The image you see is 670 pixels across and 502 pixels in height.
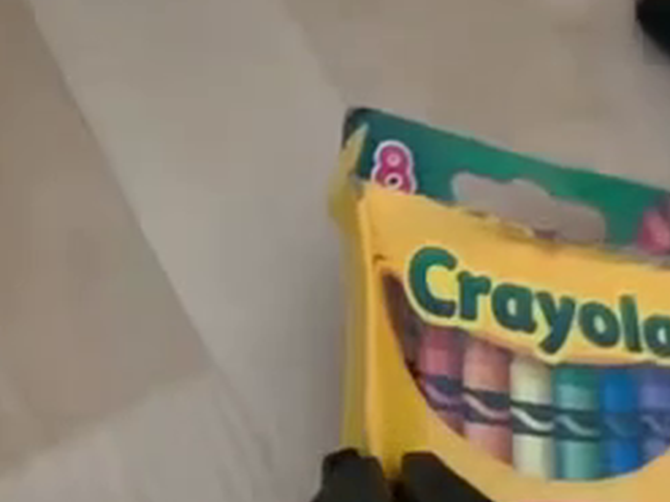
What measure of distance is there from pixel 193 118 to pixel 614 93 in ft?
0.28

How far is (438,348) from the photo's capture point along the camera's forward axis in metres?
0.12

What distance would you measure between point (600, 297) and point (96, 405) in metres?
0.08

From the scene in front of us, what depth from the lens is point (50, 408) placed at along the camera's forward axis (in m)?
0.15

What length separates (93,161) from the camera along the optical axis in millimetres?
167

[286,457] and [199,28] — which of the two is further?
[199,28]

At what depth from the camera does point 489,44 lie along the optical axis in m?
0.19

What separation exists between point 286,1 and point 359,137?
0.06 metres

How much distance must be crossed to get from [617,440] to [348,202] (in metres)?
0.05

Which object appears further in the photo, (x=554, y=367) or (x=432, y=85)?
(x=432, y=85)

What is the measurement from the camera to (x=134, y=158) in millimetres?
168

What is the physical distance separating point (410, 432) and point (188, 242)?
0.07m

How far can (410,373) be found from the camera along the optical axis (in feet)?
0.38

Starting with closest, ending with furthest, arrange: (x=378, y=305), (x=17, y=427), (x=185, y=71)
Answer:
(x=378, y=305)
(x=17, y=427)
(x=185, y=71)

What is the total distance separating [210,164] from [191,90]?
1.7 cm

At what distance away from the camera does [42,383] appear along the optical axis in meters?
0.15

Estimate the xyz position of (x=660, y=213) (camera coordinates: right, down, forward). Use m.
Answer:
(0.058, -0.006, 0.159)

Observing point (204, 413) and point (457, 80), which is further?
point (457, 80)

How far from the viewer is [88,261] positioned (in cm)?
15.9

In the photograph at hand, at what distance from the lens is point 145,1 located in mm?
184

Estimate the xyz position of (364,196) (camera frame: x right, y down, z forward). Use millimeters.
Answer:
(4, -7, 126)

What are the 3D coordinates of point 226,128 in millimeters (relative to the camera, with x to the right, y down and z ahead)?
(-21, -23, 173)

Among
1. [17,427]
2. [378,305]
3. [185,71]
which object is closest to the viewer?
[378,305]
